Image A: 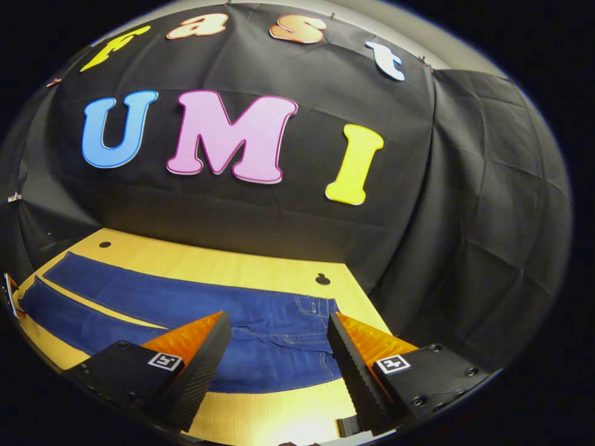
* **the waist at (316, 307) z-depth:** 512 mm
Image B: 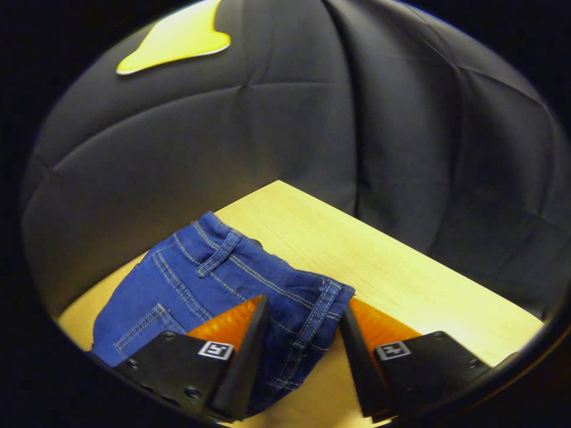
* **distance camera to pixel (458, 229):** 395 mm
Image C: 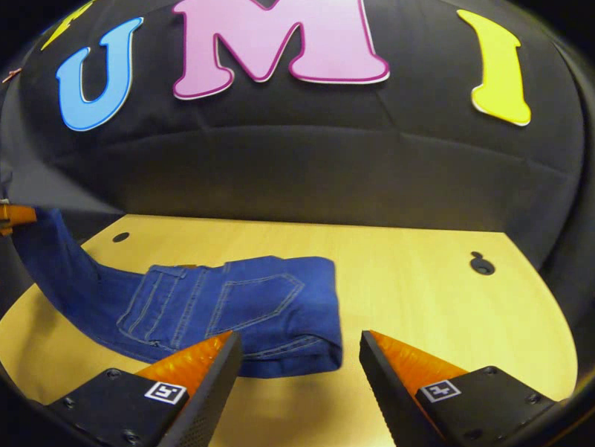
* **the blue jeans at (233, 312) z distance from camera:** 265 mm
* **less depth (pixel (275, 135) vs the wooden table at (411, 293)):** The wooden table at (411, 293)
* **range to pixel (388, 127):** 333 mm
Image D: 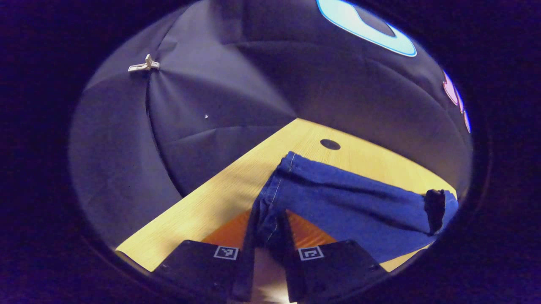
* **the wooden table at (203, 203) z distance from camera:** 162 mm
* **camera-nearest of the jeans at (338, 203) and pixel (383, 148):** The jeans at (338, 203)
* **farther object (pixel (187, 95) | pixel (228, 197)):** Pixel (187, 95)
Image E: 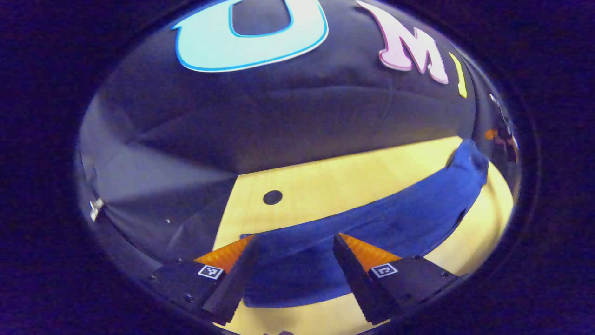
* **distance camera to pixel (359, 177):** 380 mm
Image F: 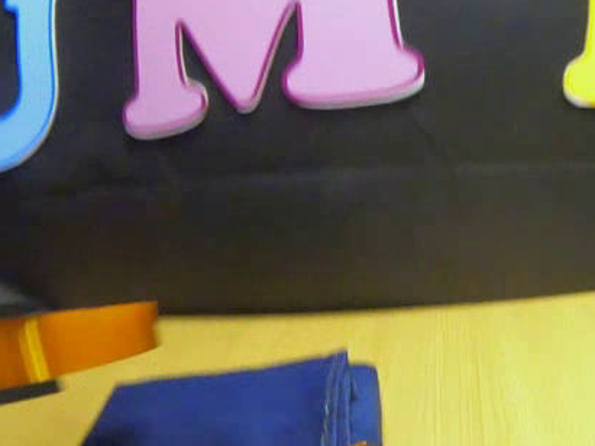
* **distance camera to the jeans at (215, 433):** 404 mm
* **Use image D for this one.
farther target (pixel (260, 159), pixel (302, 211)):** Pixel (260, 159)
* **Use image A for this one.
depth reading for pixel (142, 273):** 441 mm
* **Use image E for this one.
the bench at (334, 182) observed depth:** 379 mm
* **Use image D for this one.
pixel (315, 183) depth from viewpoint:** 191 mm
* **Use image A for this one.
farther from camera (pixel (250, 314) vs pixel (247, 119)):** Pixel (247, 119)
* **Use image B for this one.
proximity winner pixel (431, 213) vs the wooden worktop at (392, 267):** The wooden worktop at (392, 267)
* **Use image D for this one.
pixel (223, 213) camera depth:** 152 mm
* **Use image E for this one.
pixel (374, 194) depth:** 317 mm
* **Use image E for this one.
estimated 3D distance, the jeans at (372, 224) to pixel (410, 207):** 107 mm
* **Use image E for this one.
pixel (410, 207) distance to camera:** 249 mm
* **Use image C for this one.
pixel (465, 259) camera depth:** 360 mm
